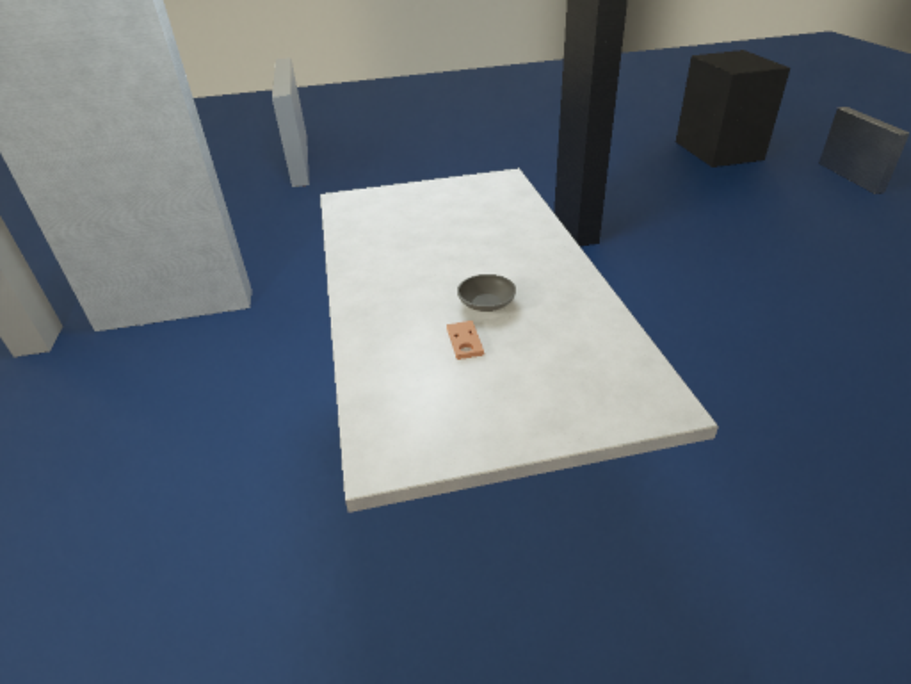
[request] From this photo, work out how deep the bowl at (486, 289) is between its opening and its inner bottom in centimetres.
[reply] around 2.9cm
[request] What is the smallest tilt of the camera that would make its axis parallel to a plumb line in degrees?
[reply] around 52°
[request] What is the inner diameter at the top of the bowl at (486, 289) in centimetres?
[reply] around 10.7cm
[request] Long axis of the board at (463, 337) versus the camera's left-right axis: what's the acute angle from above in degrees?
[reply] around 78°
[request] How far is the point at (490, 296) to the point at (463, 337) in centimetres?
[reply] around 15.0cm
